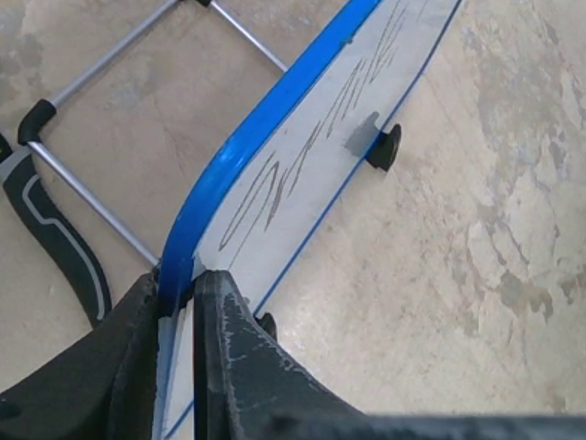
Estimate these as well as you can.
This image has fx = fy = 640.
- lens-to-surface at (x=12, y=306) distance: 11.4 inches
- range to the surface at (x=519, y=21): 21.0 inches
- camera range gap the surface at (x=437, y=337) over the surface at (x=72, y=121): 3.0 inches
- more distant of the surface at (x=42, y=252) / the surface at (x=577, y=224): The surface at (x=577, y=224)
- the surface at (x=433, y=197) depth estimate: 17.1 inches
- line length the surface at (x=519, y=21) to the surface at (x=42, y=252): 16.6 inches
